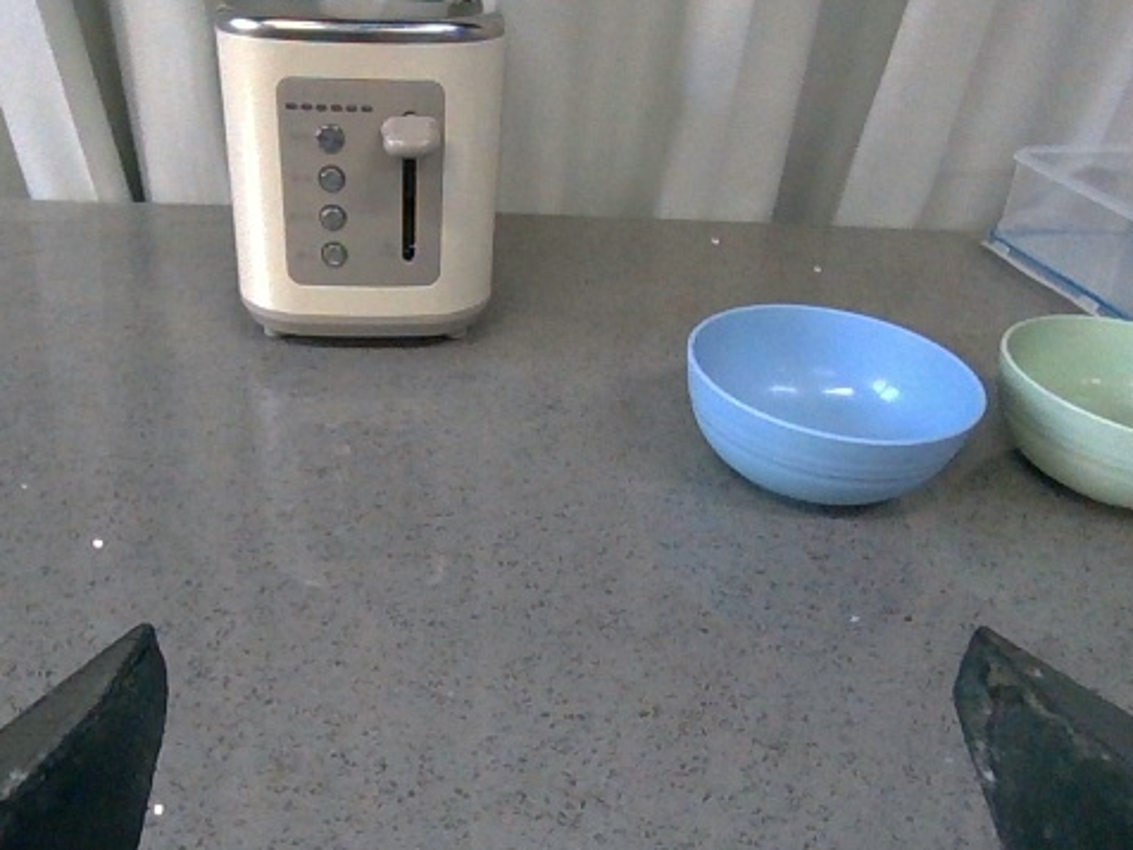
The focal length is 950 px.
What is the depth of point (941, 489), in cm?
45.7
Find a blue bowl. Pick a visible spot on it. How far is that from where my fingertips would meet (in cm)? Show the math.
Where the fingertips would meet: at (546, 662), depth ≈ 10.2 cm
Blue bowl: at (831, 405), depth ≈ 48.7 cm
Forward = object depth − fingertip depth = 48.7 − 10.2 = 38.5 cm
Right of the fingertips ≈ 18.0 cm
Down from the fingertips ≈ -5.0 cm
Total distance = √(forward² + right² + down²) = √(38.5² + 18.0² + (-5.0)²) = 42.8 cm
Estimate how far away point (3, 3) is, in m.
0.684
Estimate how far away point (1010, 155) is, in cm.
76.9
